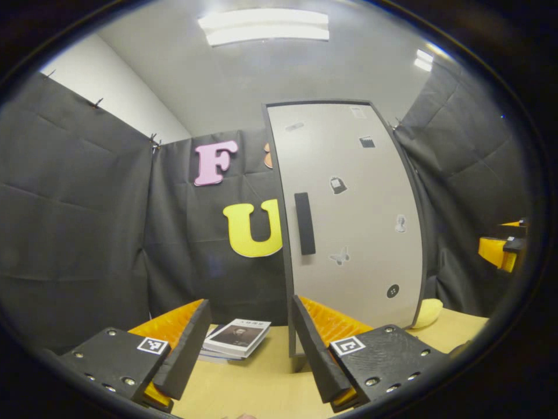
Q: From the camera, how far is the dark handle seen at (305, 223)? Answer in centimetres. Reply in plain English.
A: The image puts the dark handle seen at (305, 223) at a depth of 43.1 cm.
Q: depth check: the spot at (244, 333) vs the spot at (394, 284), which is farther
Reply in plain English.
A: Comparing how far the spot at (244, 333) and the spot at (394, 284) are from the camera, the farther is the spot at (244, 333).
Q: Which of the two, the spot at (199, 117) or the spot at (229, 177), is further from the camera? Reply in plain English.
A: Between the spot at (199, 117) and the spot at (229, 177), the greater distance from the camera belongs to the spot at (199, 117).
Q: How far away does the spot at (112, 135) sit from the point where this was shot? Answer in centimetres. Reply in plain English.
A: Relative to the camera, the spot at (112, 135) sits at a depth of 69.6 cm.
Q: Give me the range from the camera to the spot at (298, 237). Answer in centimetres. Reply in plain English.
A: Along the camera's viewing axis, the spot at (298, 237) is 43.5 cm out.
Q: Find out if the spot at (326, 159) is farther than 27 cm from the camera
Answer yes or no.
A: Yes.
